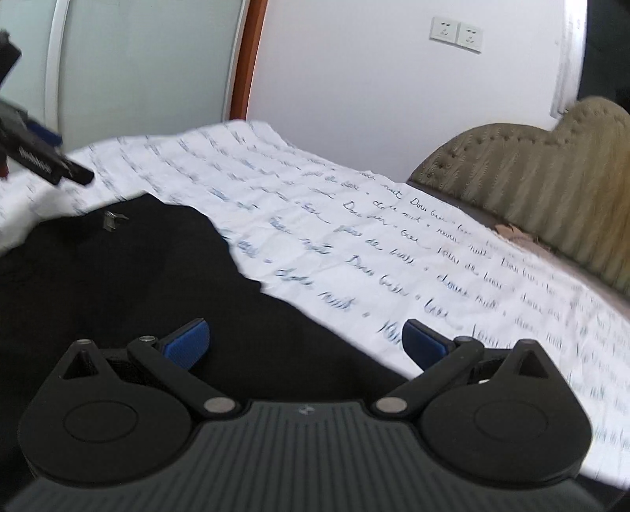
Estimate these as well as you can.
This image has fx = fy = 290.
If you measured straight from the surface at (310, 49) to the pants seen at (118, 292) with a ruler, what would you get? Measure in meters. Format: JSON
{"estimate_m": 1.077}
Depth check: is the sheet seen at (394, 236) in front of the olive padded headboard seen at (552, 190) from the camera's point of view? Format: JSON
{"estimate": true}
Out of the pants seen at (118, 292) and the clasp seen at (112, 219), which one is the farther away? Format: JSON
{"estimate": "clasp"}
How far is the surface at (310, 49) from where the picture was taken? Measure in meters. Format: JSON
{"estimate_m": 0.892}
